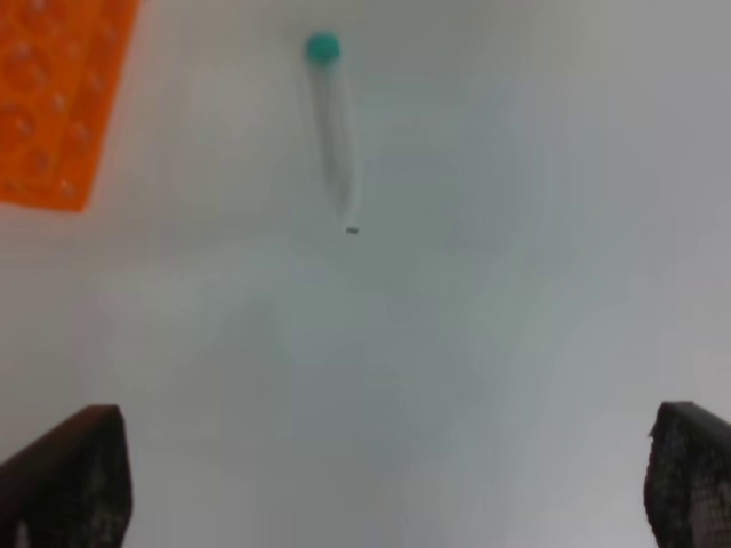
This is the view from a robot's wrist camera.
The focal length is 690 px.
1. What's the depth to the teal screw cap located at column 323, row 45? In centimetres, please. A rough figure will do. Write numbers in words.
forty-five centimetres
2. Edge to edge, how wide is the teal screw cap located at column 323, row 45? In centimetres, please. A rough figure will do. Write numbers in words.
two centimetres
